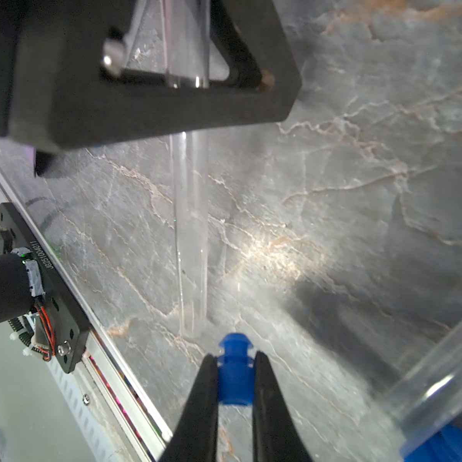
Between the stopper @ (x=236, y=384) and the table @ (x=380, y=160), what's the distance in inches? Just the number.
3.4
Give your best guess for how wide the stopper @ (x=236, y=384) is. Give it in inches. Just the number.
0.4
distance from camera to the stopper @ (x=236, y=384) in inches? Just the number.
3.2
